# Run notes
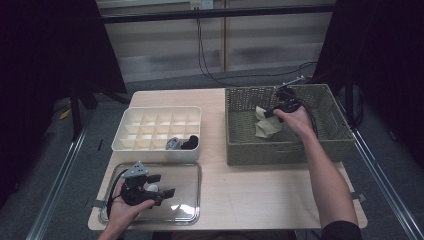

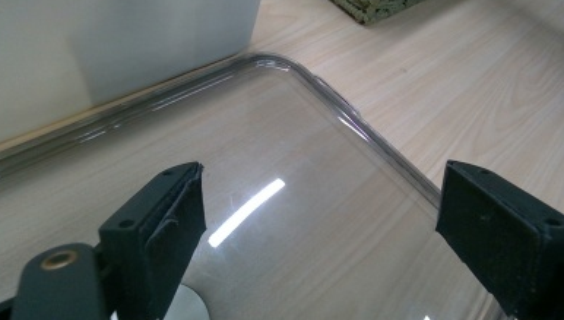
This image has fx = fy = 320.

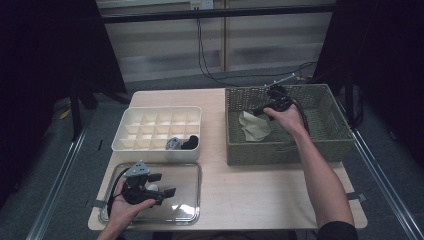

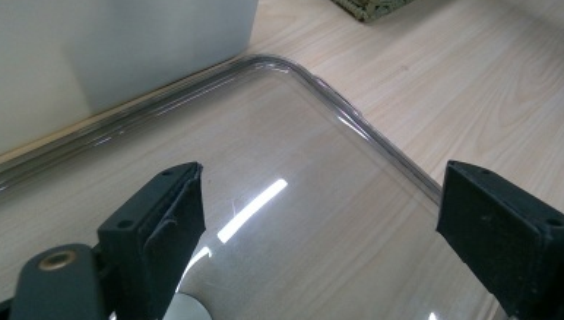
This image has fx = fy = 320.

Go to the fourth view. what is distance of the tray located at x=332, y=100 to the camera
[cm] 20.2 cm
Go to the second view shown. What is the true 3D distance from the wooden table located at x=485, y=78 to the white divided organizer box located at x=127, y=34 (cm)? 27.2 cm
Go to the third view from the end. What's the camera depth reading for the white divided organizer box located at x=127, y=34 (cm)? 13.7 cm
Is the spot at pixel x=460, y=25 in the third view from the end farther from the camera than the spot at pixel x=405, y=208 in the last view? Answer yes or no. yes
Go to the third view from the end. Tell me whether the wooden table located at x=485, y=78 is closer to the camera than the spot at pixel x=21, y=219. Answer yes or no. no
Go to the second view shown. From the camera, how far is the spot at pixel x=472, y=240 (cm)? 7.8 cm
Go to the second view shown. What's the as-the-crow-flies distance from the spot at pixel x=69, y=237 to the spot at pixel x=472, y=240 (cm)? 14.3 cm
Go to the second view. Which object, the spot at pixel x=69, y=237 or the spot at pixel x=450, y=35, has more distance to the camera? the spot at pixel x=450, y=35
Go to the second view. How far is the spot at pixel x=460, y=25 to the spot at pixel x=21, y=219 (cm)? 36.5 cm
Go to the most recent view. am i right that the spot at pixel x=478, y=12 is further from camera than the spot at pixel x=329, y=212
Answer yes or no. yes
